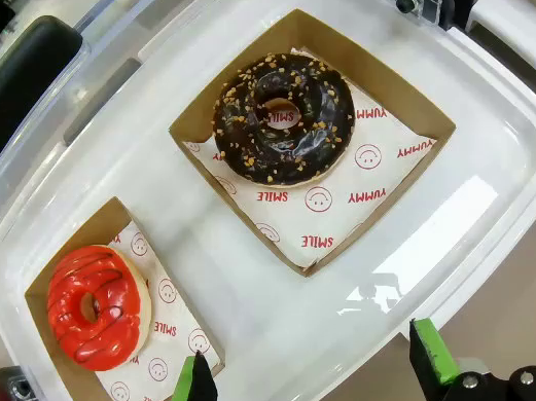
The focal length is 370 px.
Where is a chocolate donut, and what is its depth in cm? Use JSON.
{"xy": [269, 155], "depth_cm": 22.5}
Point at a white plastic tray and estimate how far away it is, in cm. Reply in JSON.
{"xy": [294, 334], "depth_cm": 23.5}
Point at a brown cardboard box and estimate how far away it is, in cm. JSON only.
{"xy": [298, 31], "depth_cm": 24.1}
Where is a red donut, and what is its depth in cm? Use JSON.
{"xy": [100, 344], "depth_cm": 23.6}
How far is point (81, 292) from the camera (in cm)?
24.4
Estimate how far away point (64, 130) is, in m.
0.298
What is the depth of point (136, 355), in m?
0.258
